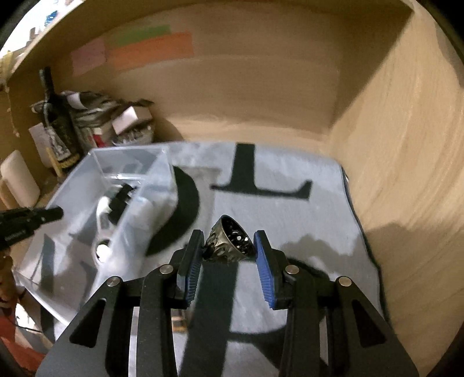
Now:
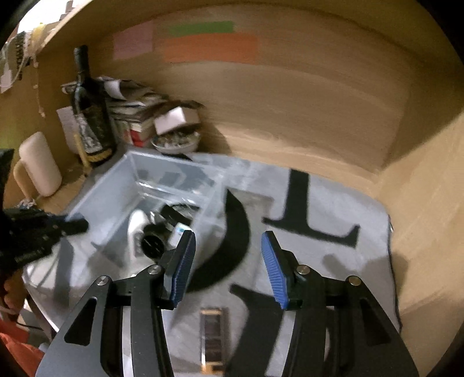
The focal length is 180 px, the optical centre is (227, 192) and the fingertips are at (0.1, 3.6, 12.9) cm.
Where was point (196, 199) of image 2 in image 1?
[152, 180]
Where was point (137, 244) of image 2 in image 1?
[102, 222]
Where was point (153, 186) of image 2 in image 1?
[116, 177]
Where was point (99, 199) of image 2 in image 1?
[70, 193]
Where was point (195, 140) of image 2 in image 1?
[148, 133]
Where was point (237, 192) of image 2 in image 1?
[187, 169]
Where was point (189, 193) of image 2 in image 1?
[146, 177]
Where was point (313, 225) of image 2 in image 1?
[261, 185]
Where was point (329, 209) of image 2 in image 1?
[276, 170]
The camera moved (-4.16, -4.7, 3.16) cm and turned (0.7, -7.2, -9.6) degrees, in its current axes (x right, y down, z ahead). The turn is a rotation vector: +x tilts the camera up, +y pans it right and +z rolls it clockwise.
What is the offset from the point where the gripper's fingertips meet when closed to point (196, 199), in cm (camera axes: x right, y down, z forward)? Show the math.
Match in image 1: (152, 180)
Lens distortion: too large to triangulate
Depth ≈ 27.1 cm
Right of the camera = (x - centre x) × depth / focal length = (196 - 227) × 27.1 / 180 = -4.7 cm
Down from the camera = (y - centre y) × depth / focal length = (199 - 192) × 27.1 / 180 = 1.1 cm
Offset = (right, down, depth) - fingertips = (-4.7, 1.1, 27.1) - (0.1, 3.6, 12.9) = (-4.8, -2.5, 14.2) cm
Between the fingers? no
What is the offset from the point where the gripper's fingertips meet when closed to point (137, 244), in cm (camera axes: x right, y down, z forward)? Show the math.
Match in image 1: (102, 222)
Lens distortion: too large to triangulate
Depth ≈ 19.5 cm
Right of the camera ≈ -11.2 cm
Down from the camera ≈ 6.4 cm
Offset = (right, down, depth) - fingertips = (-11.2, 6.4, 19.5) - (0.1, 3.6, 12.9) = (-11.3, 2.8, 6.6) cm
Between the fingers? no
